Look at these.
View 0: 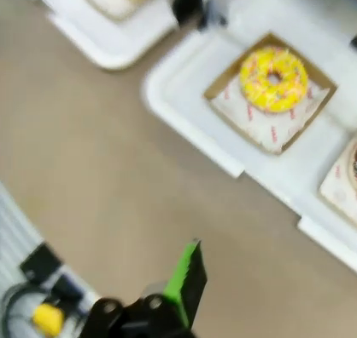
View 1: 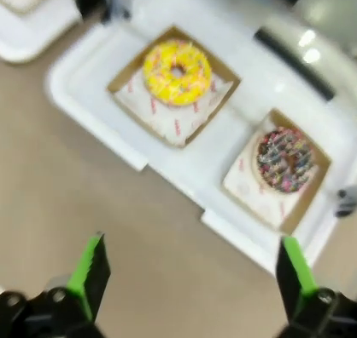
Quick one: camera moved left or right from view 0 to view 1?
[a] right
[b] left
[a]

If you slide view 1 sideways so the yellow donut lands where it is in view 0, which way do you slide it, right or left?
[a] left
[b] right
[b]

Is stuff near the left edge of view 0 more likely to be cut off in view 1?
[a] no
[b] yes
[b]

